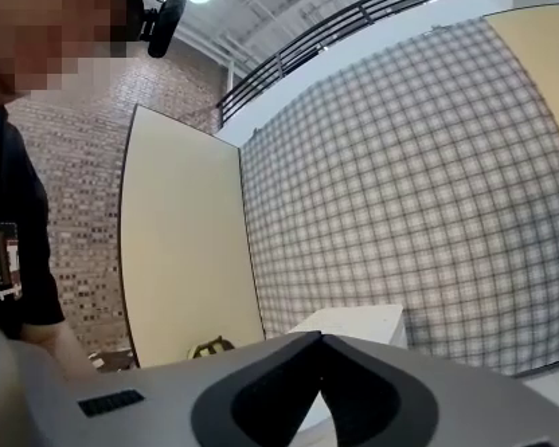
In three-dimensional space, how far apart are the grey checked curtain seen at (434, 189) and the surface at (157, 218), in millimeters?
~1372 mm
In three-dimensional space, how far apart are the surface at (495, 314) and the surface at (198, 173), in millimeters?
~1769 mm
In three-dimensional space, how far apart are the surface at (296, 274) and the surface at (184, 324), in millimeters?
~681 mm
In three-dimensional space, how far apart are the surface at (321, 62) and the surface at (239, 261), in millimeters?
~1394 mm
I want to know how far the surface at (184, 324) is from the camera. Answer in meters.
~1.009 m
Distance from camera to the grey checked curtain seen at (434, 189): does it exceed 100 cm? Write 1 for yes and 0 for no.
0
